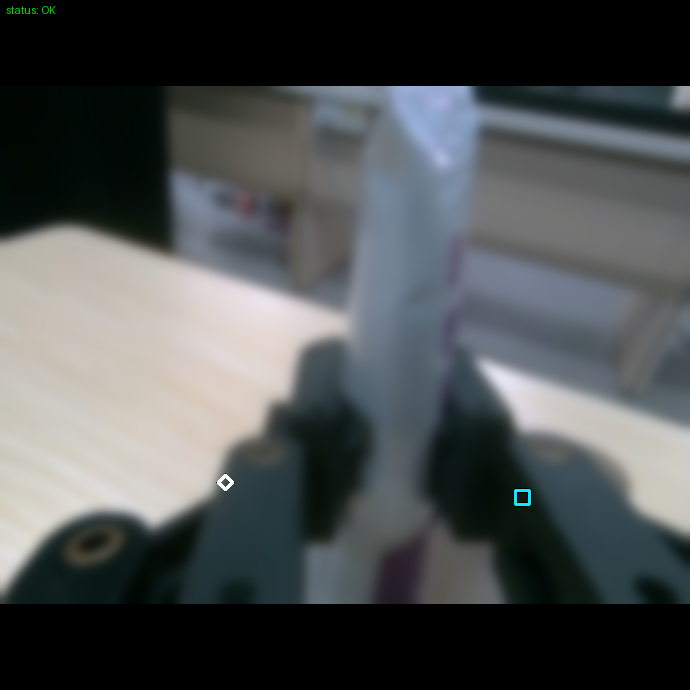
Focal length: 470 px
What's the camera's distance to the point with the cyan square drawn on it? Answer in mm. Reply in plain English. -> The depth is 65 millimetres.
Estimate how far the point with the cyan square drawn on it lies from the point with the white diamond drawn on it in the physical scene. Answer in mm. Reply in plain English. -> Around 41 millimetres, point to point.
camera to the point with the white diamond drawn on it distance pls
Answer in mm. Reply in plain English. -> Looks like 62 millimetres.
